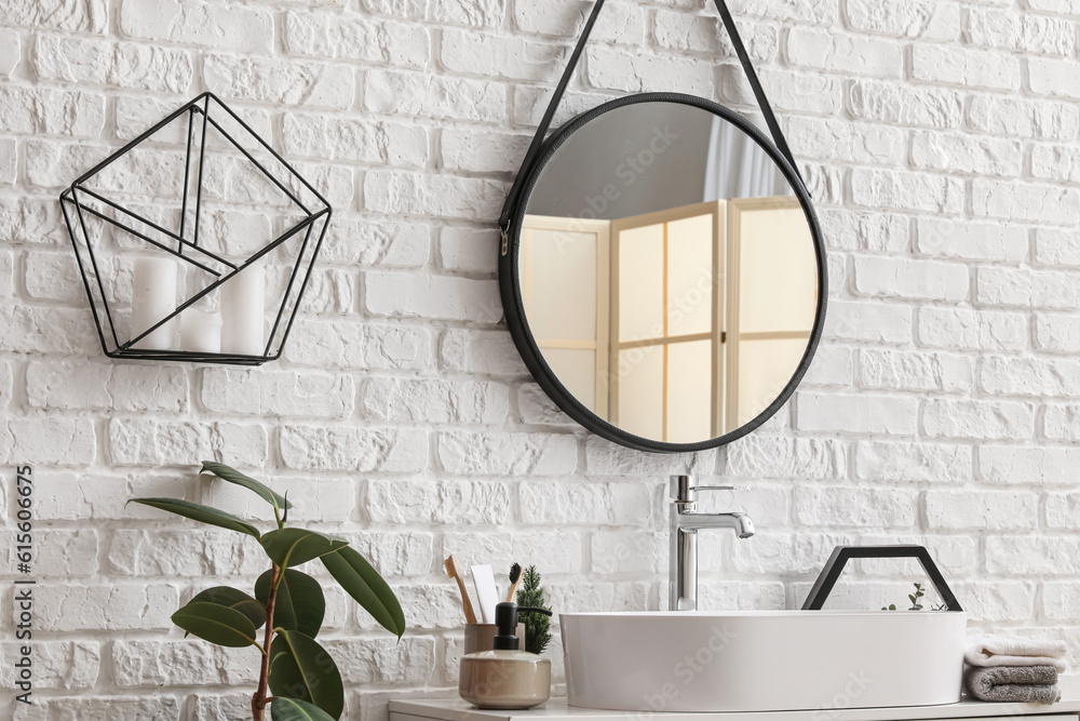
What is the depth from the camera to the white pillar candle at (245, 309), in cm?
377.2
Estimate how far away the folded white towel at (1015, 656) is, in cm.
383.0
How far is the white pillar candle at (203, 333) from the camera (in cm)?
374.7
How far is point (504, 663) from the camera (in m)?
3.624
